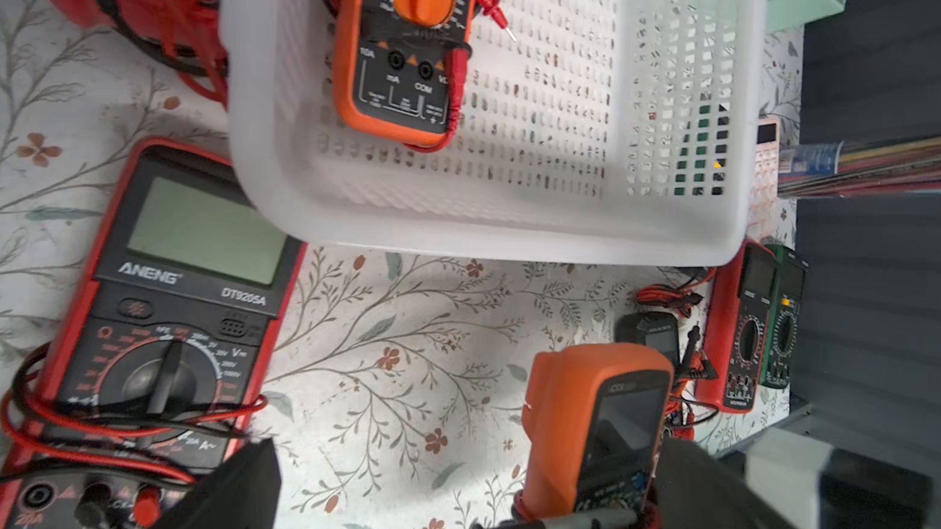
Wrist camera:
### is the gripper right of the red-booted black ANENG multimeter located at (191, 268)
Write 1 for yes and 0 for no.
1

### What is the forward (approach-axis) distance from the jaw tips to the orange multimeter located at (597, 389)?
approximately 7.7cm

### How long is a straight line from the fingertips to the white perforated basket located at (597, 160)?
approximately 31.9cm

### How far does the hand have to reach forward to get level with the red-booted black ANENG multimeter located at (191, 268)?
approximately 10.3cm

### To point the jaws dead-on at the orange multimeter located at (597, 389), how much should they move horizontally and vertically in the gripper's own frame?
right: 6.4cm, down: 6.1cm

